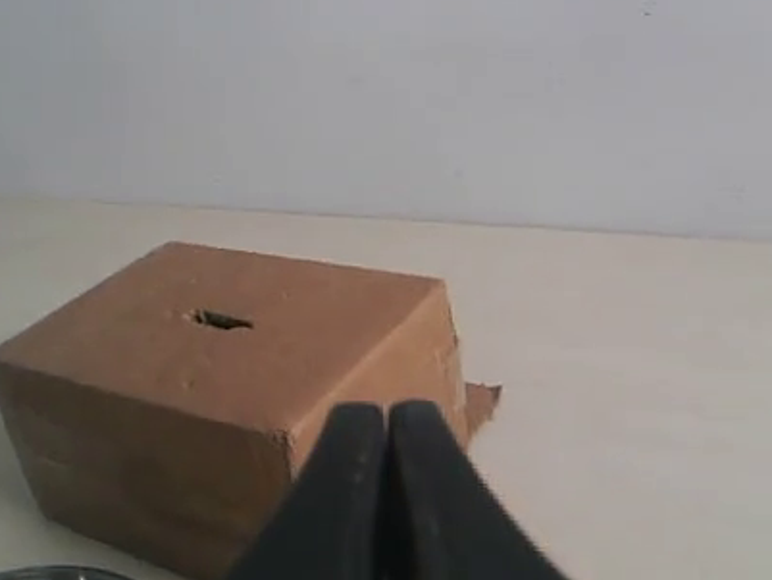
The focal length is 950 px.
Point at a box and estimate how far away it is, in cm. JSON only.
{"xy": [226, 392], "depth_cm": 40.9}
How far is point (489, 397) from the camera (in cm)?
55.4
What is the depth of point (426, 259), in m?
0.75
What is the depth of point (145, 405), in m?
0.42
